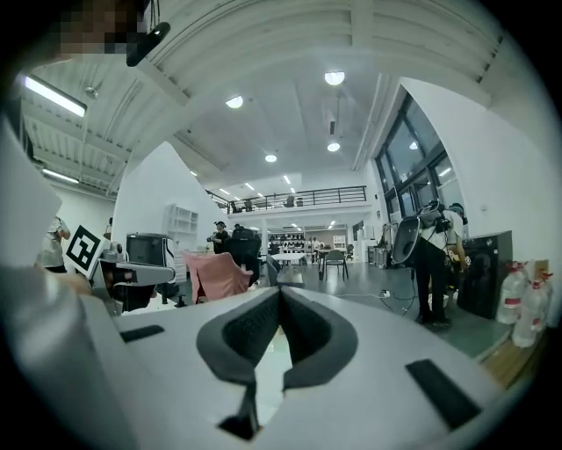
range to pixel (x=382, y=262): 360.7 centimeters
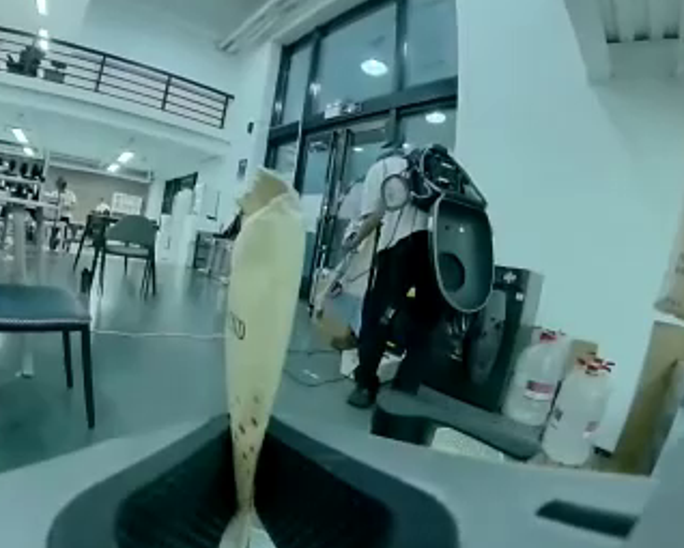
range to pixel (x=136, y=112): 425.3 centimeters
